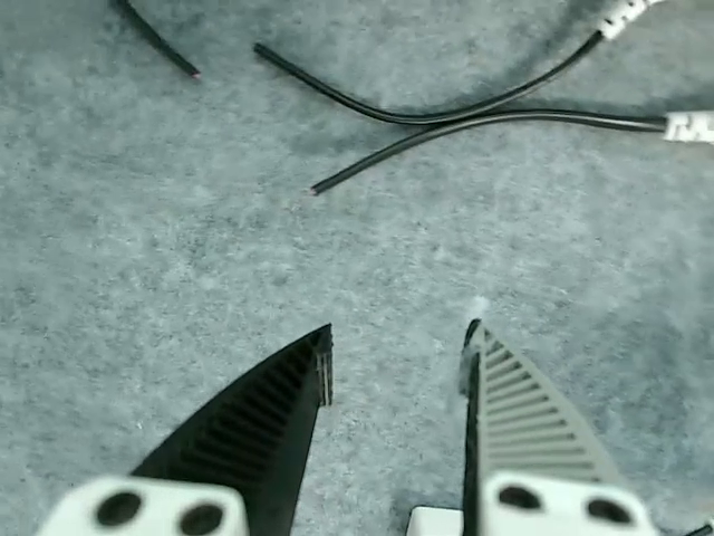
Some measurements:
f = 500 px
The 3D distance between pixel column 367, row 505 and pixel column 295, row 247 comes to 0.134 metres.
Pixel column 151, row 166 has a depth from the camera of 0.188 metres.
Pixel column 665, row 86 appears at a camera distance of 0.177 metres.
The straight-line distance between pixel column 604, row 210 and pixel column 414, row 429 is 0.122 metres.
